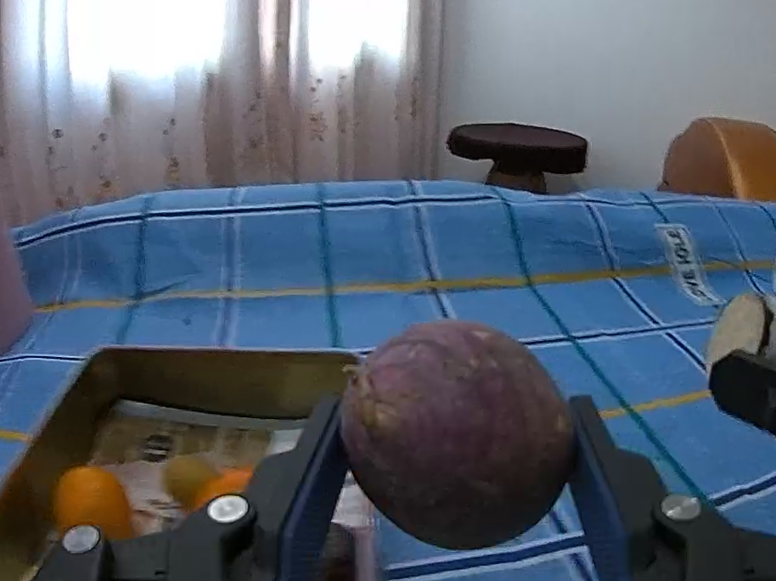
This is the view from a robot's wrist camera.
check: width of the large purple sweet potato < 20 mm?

No.

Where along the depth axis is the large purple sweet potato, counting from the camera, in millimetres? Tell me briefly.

From the viewpoint of this photo, the large purple sweet potato is 86 mm away.

